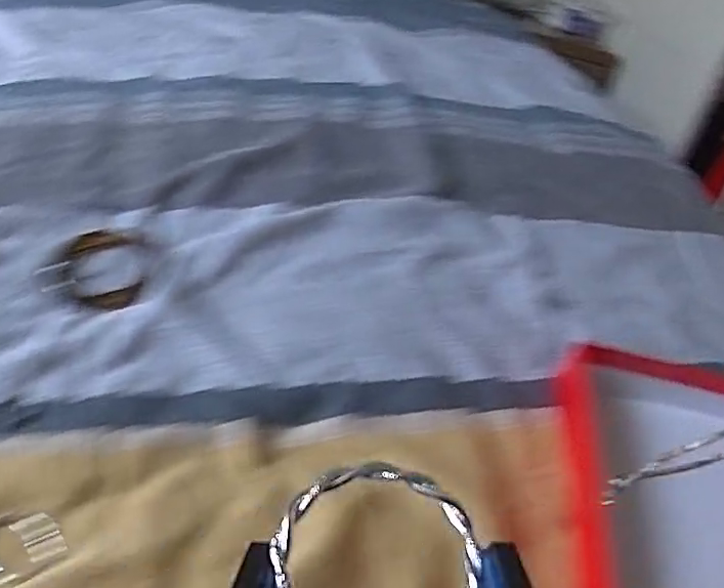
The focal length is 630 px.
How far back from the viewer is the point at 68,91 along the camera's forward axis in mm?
591

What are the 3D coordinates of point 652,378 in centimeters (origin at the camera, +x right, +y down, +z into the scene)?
(19.7, 5.2, 39.2)

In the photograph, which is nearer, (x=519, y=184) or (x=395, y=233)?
(x=395, y=233)

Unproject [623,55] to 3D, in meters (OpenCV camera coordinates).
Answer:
(0.795, -0.771, 1.753)

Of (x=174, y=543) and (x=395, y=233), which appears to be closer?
(x=174, y=543)

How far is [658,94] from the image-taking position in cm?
161.1

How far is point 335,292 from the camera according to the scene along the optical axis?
0.42 m

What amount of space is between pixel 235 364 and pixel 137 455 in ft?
0.27

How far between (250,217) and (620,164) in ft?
1.52

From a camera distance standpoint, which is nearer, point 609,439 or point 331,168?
point 609,439

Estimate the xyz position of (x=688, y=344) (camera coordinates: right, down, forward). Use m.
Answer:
(0.260, 0.033, 0.454)

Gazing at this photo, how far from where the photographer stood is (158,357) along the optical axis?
0.35m

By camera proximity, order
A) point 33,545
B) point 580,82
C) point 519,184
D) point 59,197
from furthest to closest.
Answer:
1. point 580,82
2. point 519,184
3. point 59,197
4. point 33,545

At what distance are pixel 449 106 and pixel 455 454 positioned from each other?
0.50 metres

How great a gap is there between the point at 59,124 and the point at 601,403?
1.712 ft

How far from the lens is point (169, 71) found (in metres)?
0.66

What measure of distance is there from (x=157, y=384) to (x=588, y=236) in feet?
1.29

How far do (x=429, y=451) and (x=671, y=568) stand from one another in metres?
0.16

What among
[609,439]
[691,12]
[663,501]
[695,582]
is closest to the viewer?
[695,582]

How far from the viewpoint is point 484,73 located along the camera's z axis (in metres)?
0.86

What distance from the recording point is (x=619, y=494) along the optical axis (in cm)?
34.2

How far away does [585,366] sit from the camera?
0.39 metres

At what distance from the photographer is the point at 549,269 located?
0.49 meters
